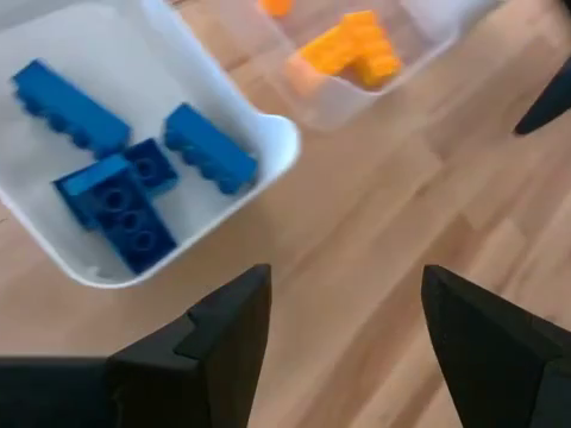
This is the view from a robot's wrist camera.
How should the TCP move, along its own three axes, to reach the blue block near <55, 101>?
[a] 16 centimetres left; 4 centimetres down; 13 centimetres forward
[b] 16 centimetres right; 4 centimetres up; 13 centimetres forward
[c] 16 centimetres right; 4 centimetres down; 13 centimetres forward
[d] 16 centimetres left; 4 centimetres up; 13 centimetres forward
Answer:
[d]
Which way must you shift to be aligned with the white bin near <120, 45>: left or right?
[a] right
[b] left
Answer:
[b]
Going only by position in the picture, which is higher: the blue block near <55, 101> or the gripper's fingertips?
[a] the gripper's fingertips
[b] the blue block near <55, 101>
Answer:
[b]
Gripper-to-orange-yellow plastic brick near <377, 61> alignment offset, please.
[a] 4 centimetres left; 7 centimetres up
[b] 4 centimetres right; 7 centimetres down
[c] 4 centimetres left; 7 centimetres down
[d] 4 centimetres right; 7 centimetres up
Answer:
[d]
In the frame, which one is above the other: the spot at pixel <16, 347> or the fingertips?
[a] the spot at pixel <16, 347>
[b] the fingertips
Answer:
[b]
